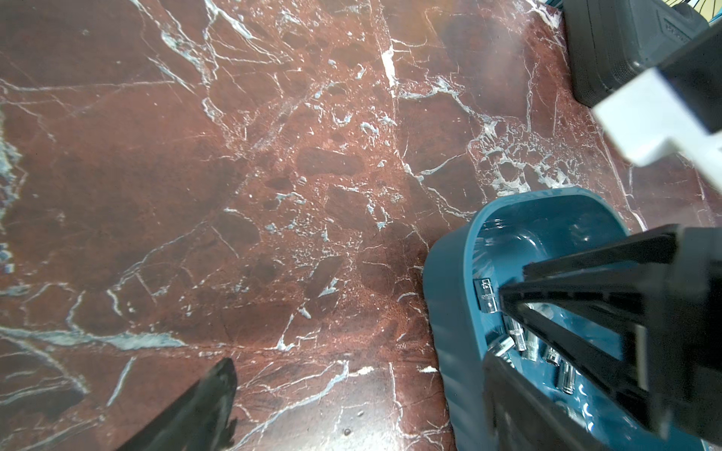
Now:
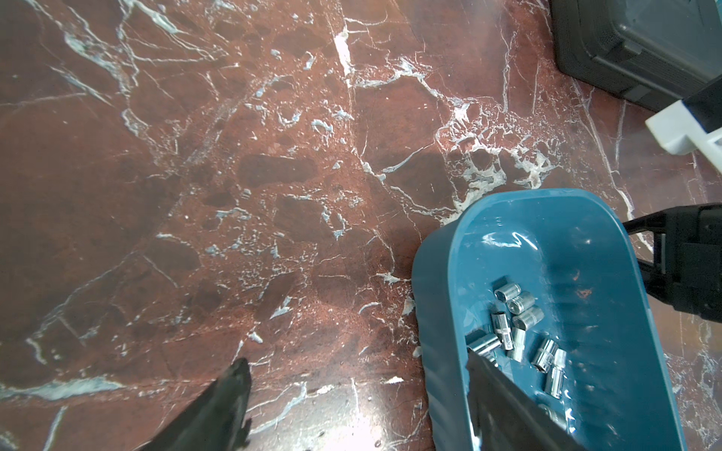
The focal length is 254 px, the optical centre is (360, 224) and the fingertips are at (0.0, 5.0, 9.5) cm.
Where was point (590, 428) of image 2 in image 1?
[607, 423]
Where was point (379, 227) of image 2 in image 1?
[417, 224]
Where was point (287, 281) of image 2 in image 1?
[335, 264]
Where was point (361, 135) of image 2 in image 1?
[403, 140]
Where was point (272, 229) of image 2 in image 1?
[323, 215]
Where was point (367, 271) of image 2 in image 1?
[406, 262]
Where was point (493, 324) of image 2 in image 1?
[505, 326]
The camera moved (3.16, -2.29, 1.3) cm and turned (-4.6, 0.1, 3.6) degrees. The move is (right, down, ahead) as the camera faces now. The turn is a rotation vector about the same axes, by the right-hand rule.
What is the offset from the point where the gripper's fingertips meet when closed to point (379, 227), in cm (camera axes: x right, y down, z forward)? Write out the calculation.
In image 1: (417, 224)
Lens distortion: small
With the camera's turn undone = (417, 224) rotated by (4.6, -0.1, -3.6) degrees = (416, 200)
Disparity in x = 416 - 379 = 37 px
Pixels from centre = 416 - 360 = 56 px
Depth = (focal length * move right - pixels from centre * move ahead) / disparity = (254 * 3.16 - 56 * 1.3) / 37 = (802.64 - 72.8) / 37 = 729.84 / 37 = 19.7 cm
Right of the camera = (x - centre x) * depth / focal length = (379 - 360) * 19.7 / 254 = 1.5 cm
Down from the camera = (y - centre y) * depth / focal length = (227 - 224) * 19.7 / 254 = 0.2 cm
From the fingertips = (right, down, depth) - fingertips = (1.5, 0.2, 19.7) - (0.0, 5.0, 9.5) = (1.5, -4.8, 10.2) cm
Between the fingers? no
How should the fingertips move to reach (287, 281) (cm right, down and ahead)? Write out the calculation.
In image 1: (335, 264)
Lens distortion: small
With the camera's turn undone = (335, 264) rotated by (4.6, -0.1, -3.6) degrees = (337, 245)
Disparity in x = 337 - 287 = 50 px
Pixels from centre = 337 - 360 = -23 px
Depth = (focal length * move right - pixels from centre * move ahead) / disparity = (254 * 3.16 - (-23) * 1.3) / 50 = (802.64 - (-29.9)) / 50 = 832.54 / 50 = 16.7 cm
Right of the camera: about -4.8 cm
Down from the camera: about 3.5 cm
From the fingertips = (right, down, depth) - fingertips = (-4.8, 3.5, 16.7) - (0.0, 5.0, 9.5) = (-4.8, -1.5, 7.2) cm
Between the fingers? no
